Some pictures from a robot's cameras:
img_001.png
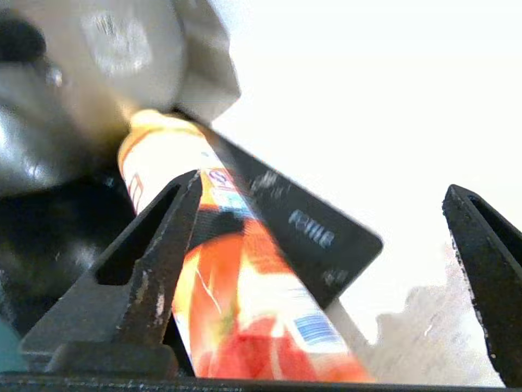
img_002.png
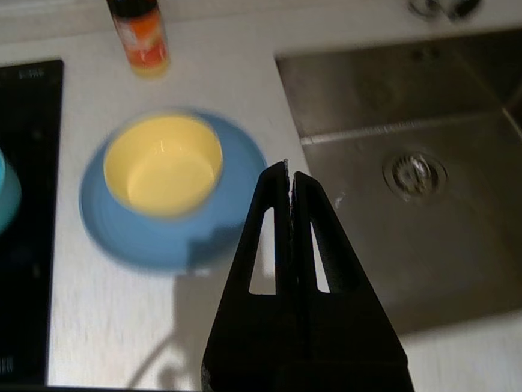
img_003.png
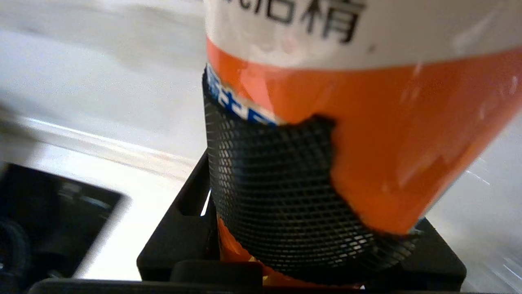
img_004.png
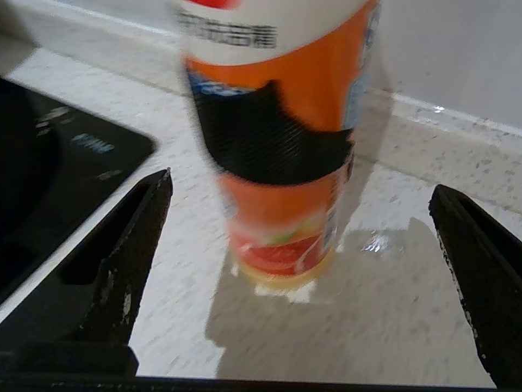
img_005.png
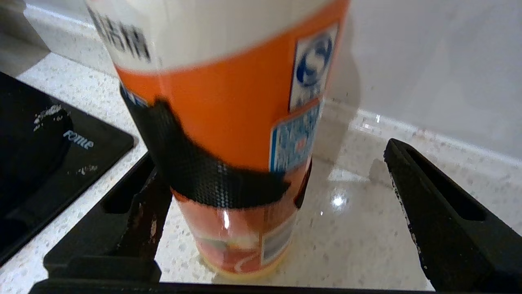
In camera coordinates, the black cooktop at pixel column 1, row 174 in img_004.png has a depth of 0.239 meters.
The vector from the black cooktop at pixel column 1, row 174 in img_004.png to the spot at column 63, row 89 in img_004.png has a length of 0.097 meters.
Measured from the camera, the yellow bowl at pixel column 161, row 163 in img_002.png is 0.437 meters away.
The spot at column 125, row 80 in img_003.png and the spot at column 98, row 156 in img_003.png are 0.196 meters apart.
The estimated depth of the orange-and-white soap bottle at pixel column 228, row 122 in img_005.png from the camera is 0.059 meters.
